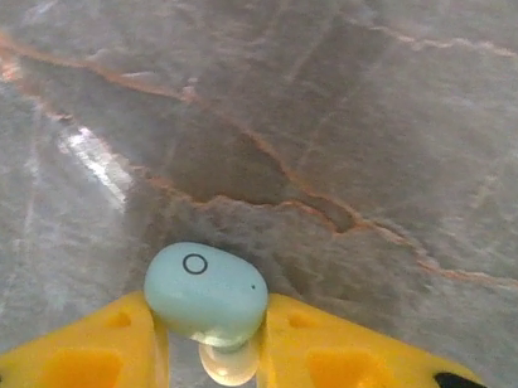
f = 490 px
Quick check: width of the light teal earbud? 21 millimetres
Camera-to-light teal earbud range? 83 millimetres
